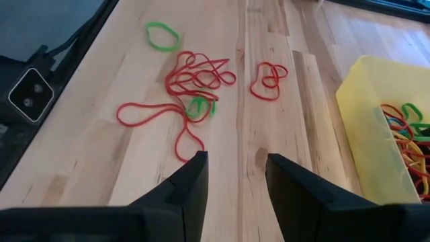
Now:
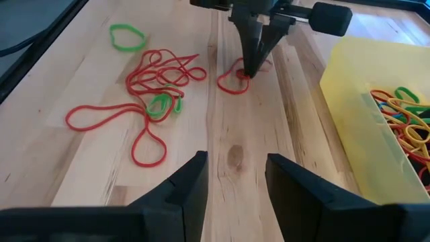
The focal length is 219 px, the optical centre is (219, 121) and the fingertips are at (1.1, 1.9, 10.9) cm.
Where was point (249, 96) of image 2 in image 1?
[273, 102]
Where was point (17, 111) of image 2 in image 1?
[73, 105]
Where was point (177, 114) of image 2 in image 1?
[211, 116]
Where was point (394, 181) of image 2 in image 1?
[394, 190]
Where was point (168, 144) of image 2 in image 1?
[205, 144]
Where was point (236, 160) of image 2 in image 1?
[261, 161]
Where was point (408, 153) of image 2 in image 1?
[408, 166]
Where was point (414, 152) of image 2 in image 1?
[413, 165]
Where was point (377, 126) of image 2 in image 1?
[384, 140]
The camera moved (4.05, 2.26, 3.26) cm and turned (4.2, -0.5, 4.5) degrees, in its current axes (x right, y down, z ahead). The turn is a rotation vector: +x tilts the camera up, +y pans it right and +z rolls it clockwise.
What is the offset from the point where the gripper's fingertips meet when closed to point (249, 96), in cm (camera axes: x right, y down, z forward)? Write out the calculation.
Same point in image 1: (273, 102)
Lens distortion: small
With the camera's turn undone = (273, 102) rotated by (-4.2, 0.5, -4.5) degrees = (274, 114)
Parallax in x = 274 - 249 = 25 px
Pixels from centre = 274 - 219 = 55 px
Depth = (focal length · move right - pixels from centre · move ahead) / parallax = (219 · 4.05 - 55 · 3.26) / 25 = (886.95 - 179.3) / 25 = 707.65 / 25 = 28.3 cm
Right of the camera = (x - centre x) · depth / focal length = (249 - 219) · 28.3 / 219 = 3.9 cm
Down from the camera = (y - centre y) · depth / focal length = (96 - 121) · 28.3 / 219 = -3.2 cm
From the fingertips = (right, down, depth) - fingertips = (3.9, -3.2, 28.3) - (1.1, 1.9, 10.9) = (2.8, -5.1, 17.4) cm
Is that point where the fingertips would close? no
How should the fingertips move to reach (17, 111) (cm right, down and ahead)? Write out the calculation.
Same point in image 1: (73, 105)
Lens distortion: small
With the camera's turn undone = (73, 105) rotated by (-4.2, 0.5, -4.5) degrees = (76, 132)
Parallax in x = 76 - 17 = 59 px
Pixels from centre = 76 - 219 = -143 px
Depth = (focal length · move right - pixels from centre · move ahead) / parallax = (219 · 4.05 - (-143) · 3.26) / 59 = (886.95 - (-466.18)) / 59 = 1353.13 / 59 = 22.9 cm
Right of the camera ≈ -21.5 cm
Down from the camera ≈ -1.0 cm
From the fingertips = (right, down, depth) - fingertips = (-21.5, -1.0, 22.9) - (1.1, 1.9, 10.9) = (-22.6, -2.9, 12.0) cm
Is that point where the fingertips would close? no
